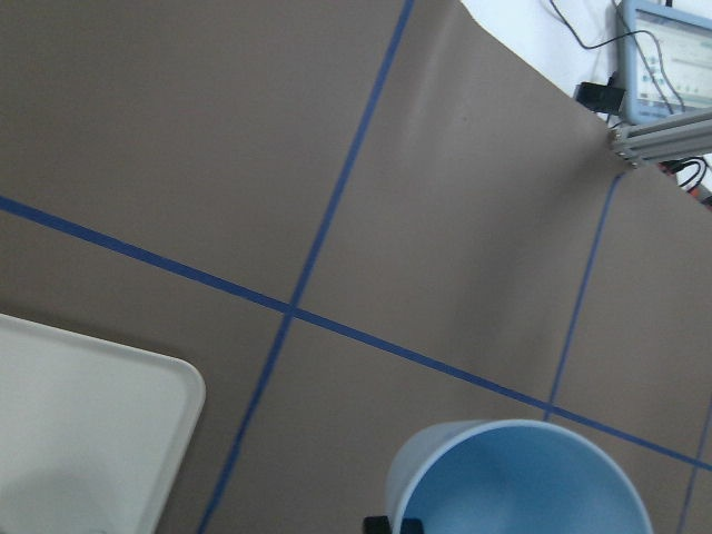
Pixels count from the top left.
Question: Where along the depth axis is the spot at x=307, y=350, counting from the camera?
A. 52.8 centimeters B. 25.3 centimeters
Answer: A

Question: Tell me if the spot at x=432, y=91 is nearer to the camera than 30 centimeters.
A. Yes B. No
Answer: B

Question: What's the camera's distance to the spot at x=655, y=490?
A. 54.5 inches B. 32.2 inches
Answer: B

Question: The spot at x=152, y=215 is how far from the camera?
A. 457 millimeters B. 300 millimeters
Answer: A

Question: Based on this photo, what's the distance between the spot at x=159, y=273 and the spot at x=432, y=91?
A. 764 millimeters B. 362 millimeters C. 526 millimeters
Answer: B

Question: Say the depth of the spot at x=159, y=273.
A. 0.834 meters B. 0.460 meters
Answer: B

